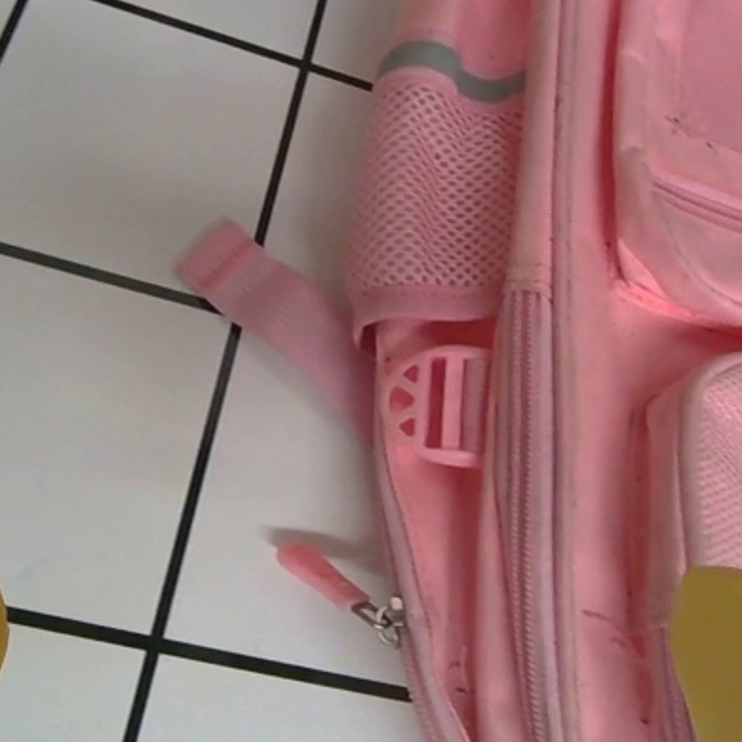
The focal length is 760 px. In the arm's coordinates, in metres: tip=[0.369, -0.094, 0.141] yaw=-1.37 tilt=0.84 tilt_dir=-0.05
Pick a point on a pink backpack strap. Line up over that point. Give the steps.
Pink backpack strap: at (259, 292)
Going straight down, the gripper lands at: (213, 597)
Error right in the image ≈ 0.009 m
Error up in the image ≈ 0.094 m
Image right, in the arm's axes = (cos(yaw), sin(yaw)) = (cos(-1.37), sin(-1.37)) = (0.199, -0.980)
Image up, in the arm's axes = (-sin(yaw), cos(yaw)) = (0.980, 0.199)
Move = error right × image right + error up × image up = 0.009 × (0.199, -0.980) + 0.094 × (0.980, 0.199) = (0.094, 0.010) m
New position = tip + move = (0.369, -0.094) + (0.094, 0.010) = (0.463, -0.084) m
Length of the move = √(0.094² + 0.010²) = 0.095 m
Already lined up (within 0.02 m)? 0.095 ≥ 0.02, so no
